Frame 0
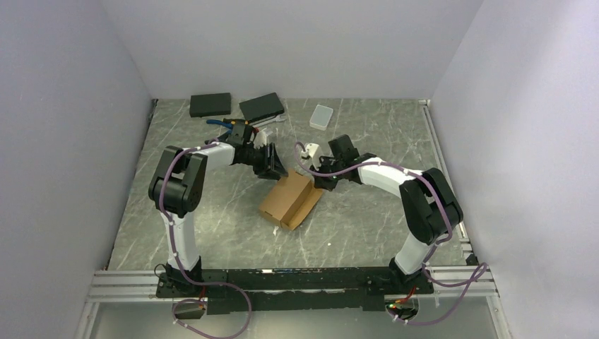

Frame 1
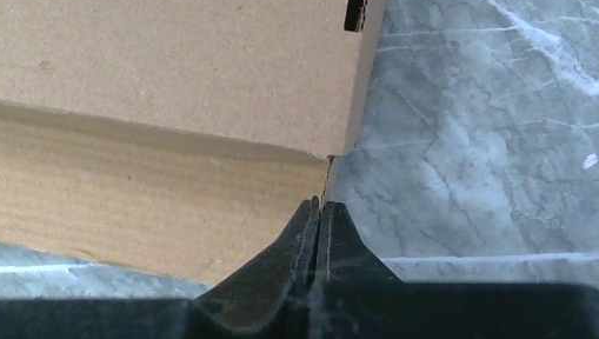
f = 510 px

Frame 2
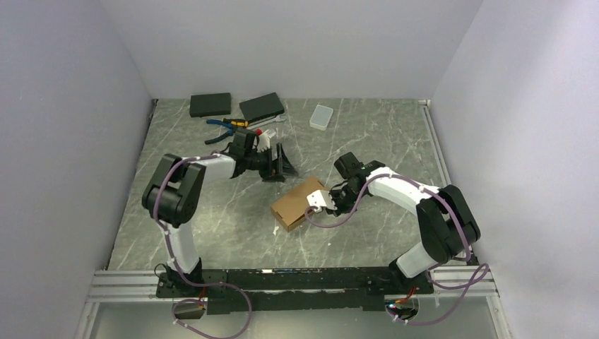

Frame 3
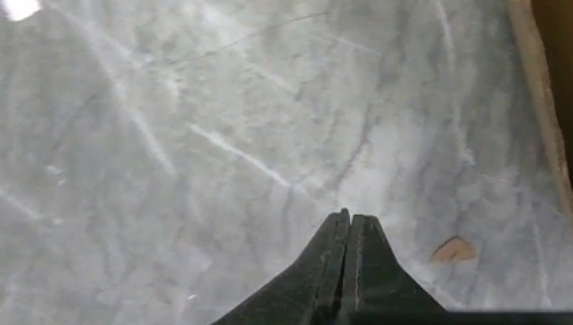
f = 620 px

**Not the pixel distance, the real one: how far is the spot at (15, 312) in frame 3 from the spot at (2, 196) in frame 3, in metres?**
I get 0.04 meters.

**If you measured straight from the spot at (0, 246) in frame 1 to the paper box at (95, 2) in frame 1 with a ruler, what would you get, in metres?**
About 0.12 meters apart.

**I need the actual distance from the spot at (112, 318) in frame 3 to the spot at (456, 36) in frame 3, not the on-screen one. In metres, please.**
I get 0.13 meters.

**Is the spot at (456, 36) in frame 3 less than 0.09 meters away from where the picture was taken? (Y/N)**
N

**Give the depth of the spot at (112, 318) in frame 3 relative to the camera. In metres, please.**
Maybe 0.19 meters.

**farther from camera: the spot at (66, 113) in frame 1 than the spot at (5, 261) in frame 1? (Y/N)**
N

